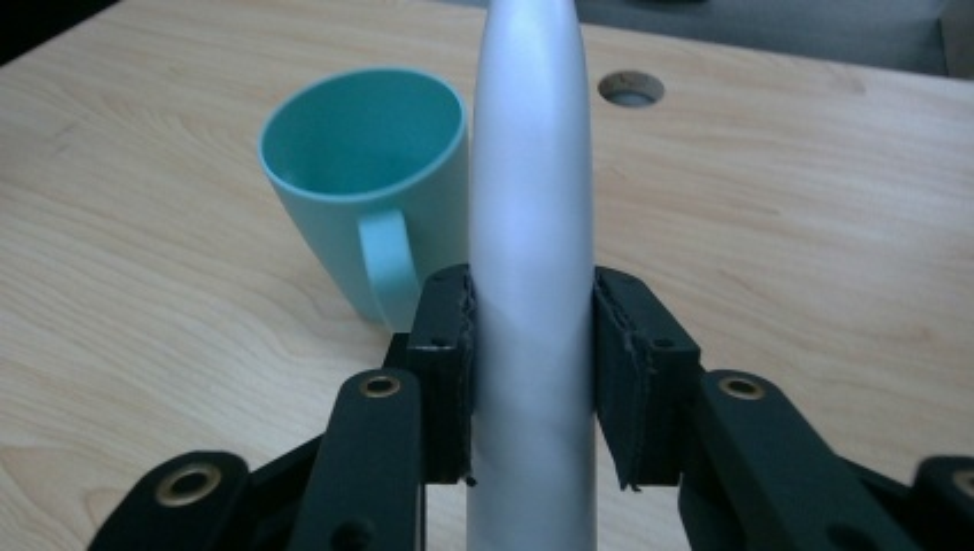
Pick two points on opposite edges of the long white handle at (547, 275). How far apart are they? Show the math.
Actual span ≈ 2.2 cm
Edge pixels: (474, 275), (591, 275)
Apparent span = 591 − 474 = 117 px
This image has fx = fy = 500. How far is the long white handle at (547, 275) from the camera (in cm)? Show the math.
Depth = focal length × actual span ÷ apparent span = 500 × 2.2 ÷ 117 = 9.4 cm
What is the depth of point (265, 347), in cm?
25.8
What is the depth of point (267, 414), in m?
0.236
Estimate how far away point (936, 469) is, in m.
0.058
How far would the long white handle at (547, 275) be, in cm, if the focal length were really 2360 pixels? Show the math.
Depth = focal length × actual span ÷ apparent span = 2360 × 2.2 ÷ 117 = 44.4 cm
